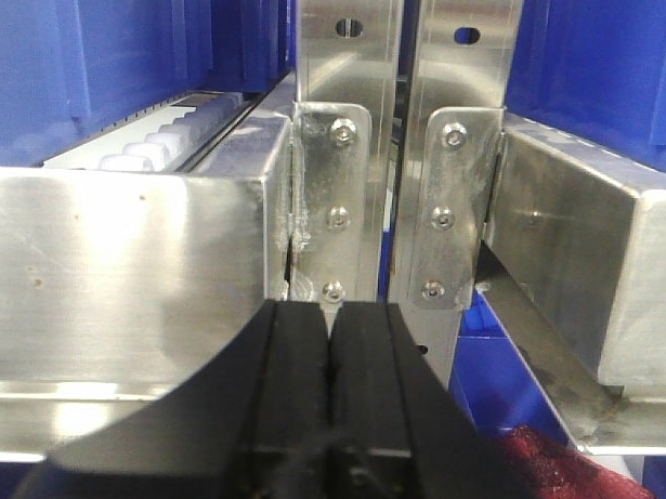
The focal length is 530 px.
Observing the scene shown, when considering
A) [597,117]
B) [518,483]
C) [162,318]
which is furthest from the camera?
[597,117]

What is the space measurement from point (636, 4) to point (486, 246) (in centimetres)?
16.3

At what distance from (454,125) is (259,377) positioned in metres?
0.215

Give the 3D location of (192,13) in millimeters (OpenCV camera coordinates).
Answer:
(-128, -215, 476)

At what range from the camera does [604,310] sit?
0.622 feet

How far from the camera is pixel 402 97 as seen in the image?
281mm

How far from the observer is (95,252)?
15.1 centimetres

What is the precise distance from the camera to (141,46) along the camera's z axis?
0.395 metres

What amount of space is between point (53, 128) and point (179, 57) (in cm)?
22.2

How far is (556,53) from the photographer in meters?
0.432

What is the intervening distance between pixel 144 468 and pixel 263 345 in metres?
0.037

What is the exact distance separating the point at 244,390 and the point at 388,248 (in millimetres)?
249

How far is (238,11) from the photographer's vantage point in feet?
1.958

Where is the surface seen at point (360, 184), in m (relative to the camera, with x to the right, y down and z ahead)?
(0.013, -0.032, 0.265)

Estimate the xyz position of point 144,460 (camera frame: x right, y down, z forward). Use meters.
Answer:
(-0.021, 0.023, 0.060)

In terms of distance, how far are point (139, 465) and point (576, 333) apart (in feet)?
0.657

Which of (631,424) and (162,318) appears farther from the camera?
(631,424)

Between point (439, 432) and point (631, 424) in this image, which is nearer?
point (439, 432)

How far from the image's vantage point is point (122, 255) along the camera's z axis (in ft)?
0.491

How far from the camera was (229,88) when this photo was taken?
0.629m

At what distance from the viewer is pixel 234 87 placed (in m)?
0.638

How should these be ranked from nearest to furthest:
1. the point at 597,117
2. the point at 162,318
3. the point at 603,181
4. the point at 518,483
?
1. the point at 518,483
2. the point at 162,318
3. the point at 603,181
4. the point at 597,117
